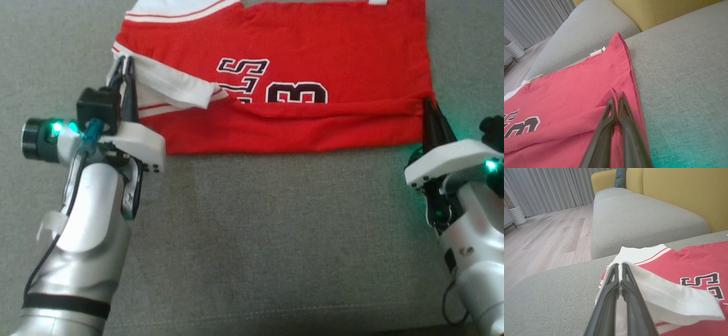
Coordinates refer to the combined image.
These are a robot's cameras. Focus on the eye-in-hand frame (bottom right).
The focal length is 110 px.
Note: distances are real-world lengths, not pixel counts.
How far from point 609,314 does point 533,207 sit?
4039 millimetres

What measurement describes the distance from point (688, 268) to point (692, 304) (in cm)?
13.0

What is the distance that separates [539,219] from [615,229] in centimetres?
294.8

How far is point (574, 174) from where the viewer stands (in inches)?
115.59

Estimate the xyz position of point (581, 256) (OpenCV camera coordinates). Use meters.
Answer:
(-0.311, 0.041, 1.051)

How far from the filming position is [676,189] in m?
0.735

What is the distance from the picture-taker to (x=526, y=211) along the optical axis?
319.7cm

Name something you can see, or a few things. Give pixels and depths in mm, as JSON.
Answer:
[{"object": "yellow backrest", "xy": [703, 196], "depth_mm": 539}]

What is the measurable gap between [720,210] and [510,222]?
10.158 ft

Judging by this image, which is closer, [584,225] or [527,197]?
[584,225]

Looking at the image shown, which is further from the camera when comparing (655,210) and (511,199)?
(511,199)

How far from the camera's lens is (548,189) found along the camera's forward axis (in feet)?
9.903

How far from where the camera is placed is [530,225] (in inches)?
94.24

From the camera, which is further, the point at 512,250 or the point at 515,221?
the point at 515,221

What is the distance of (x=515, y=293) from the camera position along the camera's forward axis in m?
0.276

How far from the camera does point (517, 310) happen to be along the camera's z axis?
8.71 inches

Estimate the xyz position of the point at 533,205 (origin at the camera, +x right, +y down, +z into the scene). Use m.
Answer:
(-2.251, -1.265, 3.146)

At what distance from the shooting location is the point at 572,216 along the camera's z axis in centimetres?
240.6
